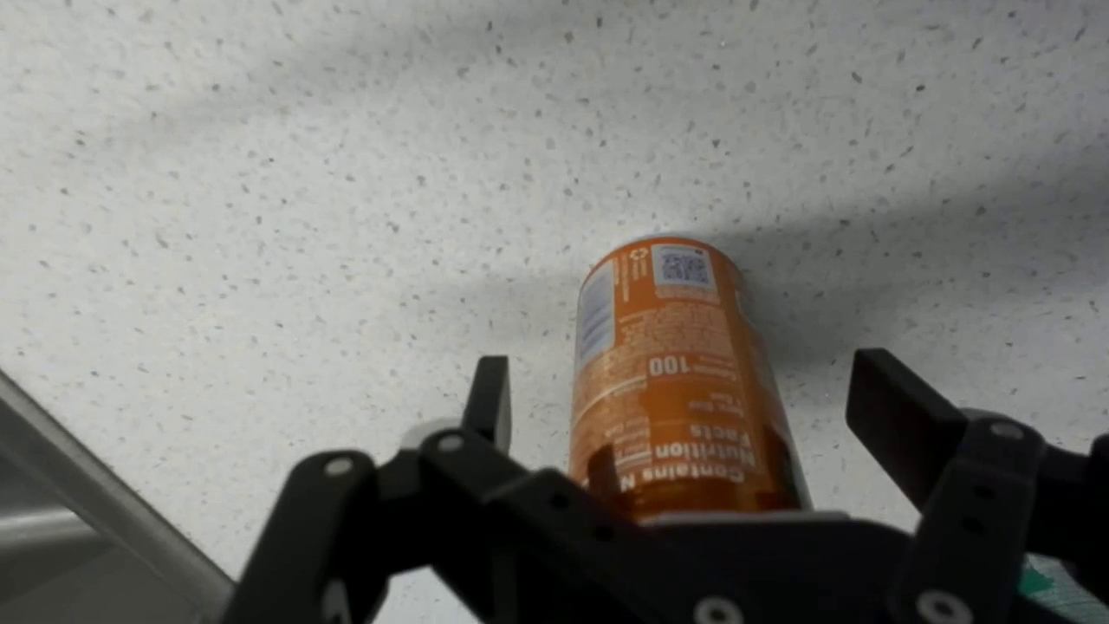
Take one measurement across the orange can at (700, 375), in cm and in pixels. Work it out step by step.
Actual size ≈ 5.2 cm
Edges: (573, 388), (770, 369)
Size in the image = √((770 - 573)² + (388 - 369)²) = 198 px
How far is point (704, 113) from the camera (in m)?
0.177
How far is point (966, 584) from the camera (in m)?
0.072
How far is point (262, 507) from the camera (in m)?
0.305
